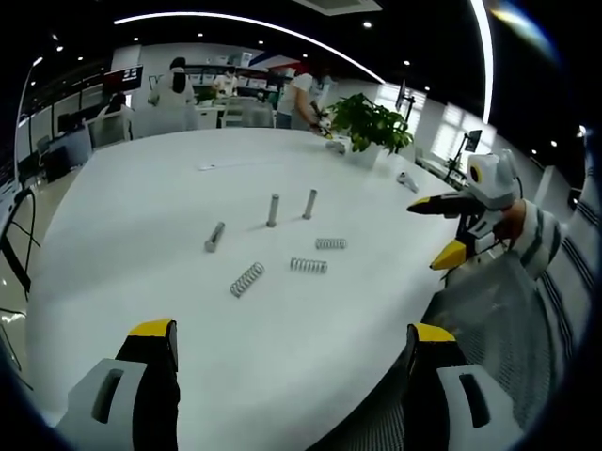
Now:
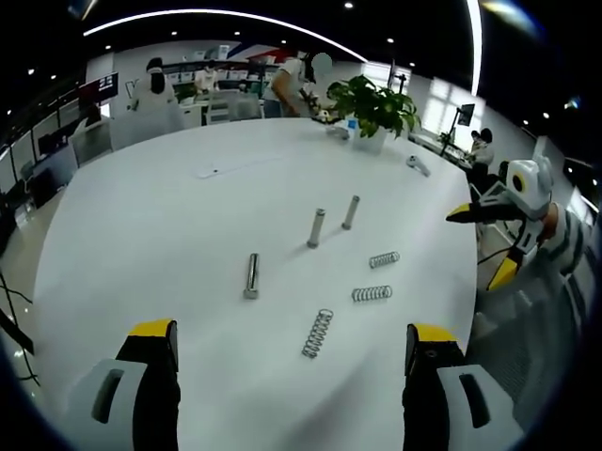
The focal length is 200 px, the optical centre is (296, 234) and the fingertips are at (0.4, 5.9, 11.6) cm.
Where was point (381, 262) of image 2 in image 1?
[327, 245]
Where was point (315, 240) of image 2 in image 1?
[273, 220]
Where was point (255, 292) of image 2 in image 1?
[214, 246]
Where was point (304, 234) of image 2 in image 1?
[265, 216]
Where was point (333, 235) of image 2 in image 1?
[292, 221]
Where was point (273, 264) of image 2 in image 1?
[235, 233]
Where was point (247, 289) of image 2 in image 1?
[209, 242]
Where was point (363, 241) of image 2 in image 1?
[318, 229]
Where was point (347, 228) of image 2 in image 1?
[307, 218]
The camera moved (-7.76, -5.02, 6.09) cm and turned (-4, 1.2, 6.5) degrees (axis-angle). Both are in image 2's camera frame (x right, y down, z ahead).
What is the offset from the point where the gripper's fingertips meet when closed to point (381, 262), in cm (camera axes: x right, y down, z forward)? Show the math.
In image 1: (327, 245)
Lens distortion: too large to triangulate
Estimated depth ≈ 26.7 cm
Right of the camera ≈ 12.3 cm
Down from the camera ≈ 4.1 cm
Offset = (right, down, depth) − fingertips = (12.3, 4.1, 26.7) − (0.4, 5.9, 11.6) = (11.9, -1.8, 15.1) cm
Between the fingers? no
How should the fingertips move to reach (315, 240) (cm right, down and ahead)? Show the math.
In image 1: (273, 220)
Lens distortion: small
With the camera's turn undone = (273, 220) rotated by (4, -1.2, -6.5) degrees = (266, 209)
Disparity in x = 266 − 315 = -49 px
Pixels from centre = 266 − 296 = -30 px
Depth = (focal length × move right − pixels from centre × move ahead) / disparity = (200 × (-7.76) − (-30) × 6.09) / (-49) = (-1552 − (-182.7)) / (-49) = -1369.3 / (-49) = 27.9 cm
Right of the camera = (x − centre x) × depth / focal length = (315 − 296) × 27.9 / 200 = 2.7 cm
Down from the camera = (y − centre y) × depth / focal length = (240 − 234) × 27.9 / 200 = 0.8 cm
Offset = (right, down, depth) − fingertips = (2.7, 0.8, 27.9) − (0.4, 5.9, 11.6) = (2.3, -5.1, 16.3) cm
Between the fingers? no
